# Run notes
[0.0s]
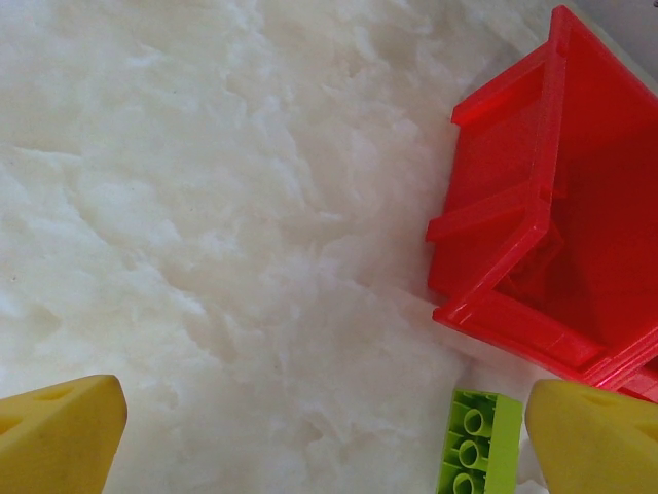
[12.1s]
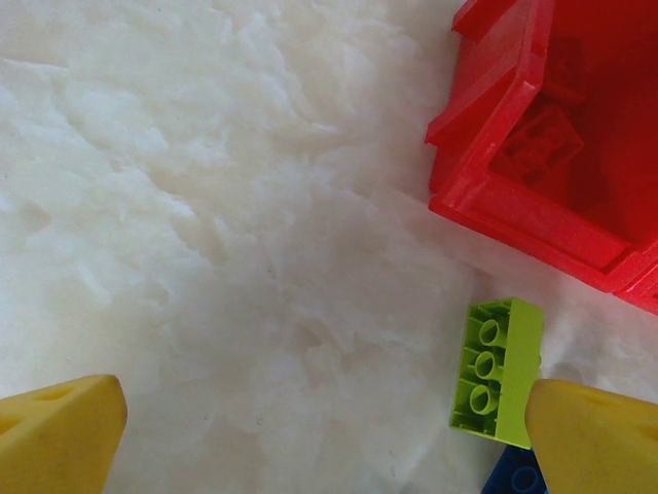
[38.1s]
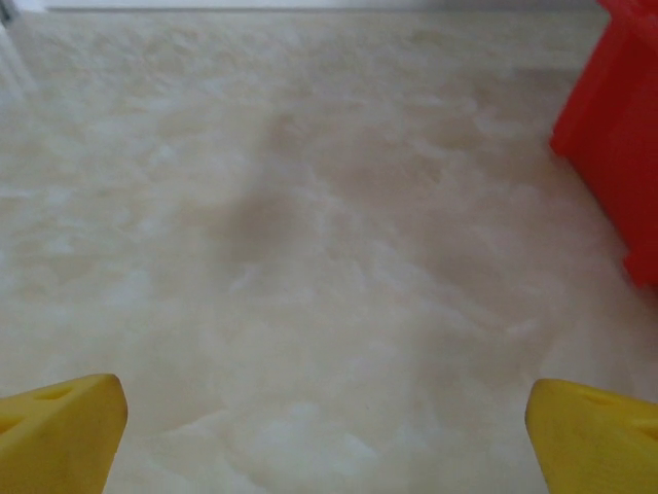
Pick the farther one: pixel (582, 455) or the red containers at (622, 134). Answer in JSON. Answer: {"estimate": "red containers at (622, 134)"}
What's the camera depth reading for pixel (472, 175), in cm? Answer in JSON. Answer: {"estimate_cm": 22.7}
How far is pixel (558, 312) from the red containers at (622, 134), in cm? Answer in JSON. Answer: {"estimate_cm": 9.7}
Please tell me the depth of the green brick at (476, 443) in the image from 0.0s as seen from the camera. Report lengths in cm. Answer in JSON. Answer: {"estimate_cm": 20.7}
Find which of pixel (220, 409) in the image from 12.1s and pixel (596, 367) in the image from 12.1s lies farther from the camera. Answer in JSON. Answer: {"estimate": "pixel (596, 367) in the image from 12.1s"}
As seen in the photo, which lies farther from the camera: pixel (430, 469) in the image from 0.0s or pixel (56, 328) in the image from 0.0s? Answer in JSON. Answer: {"estimate": "pixel (430, 469) in the image from 0.0s"}
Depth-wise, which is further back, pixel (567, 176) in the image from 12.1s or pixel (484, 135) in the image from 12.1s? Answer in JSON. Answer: {"estimate": "pixel (567, 176) in the image from 12.1s"}
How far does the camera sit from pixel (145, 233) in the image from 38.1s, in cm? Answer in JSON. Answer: {"estimate_cm": 19.6}
